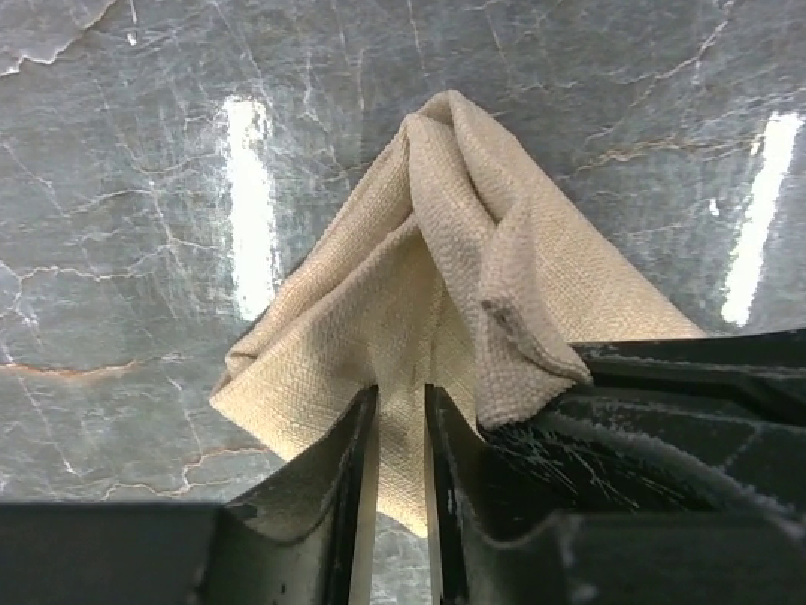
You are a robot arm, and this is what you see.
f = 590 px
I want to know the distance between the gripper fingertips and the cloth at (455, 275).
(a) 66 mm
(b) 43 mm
(a)

